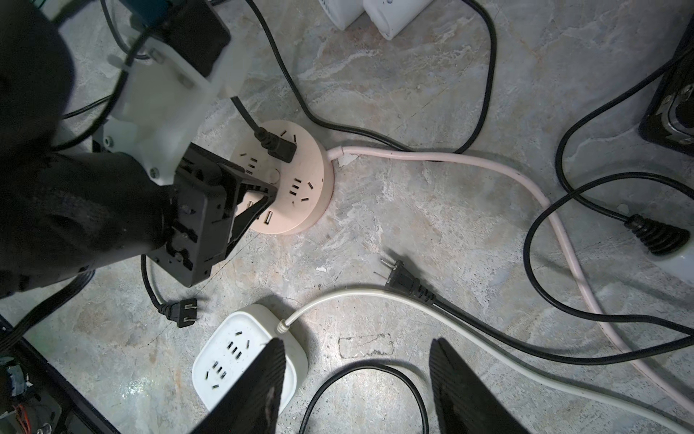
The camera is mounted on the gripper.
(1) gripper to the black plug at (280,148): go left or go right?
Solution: left
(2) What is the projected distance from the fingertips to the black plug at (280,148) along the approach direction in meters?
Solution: 0.171 metres
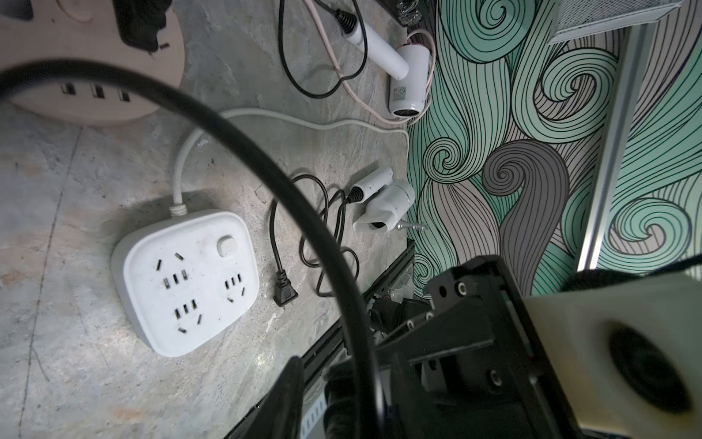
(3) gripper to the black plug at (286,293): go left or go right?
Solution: left
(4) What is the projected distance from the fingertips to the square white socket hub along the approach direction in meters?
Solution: 0.095 metres
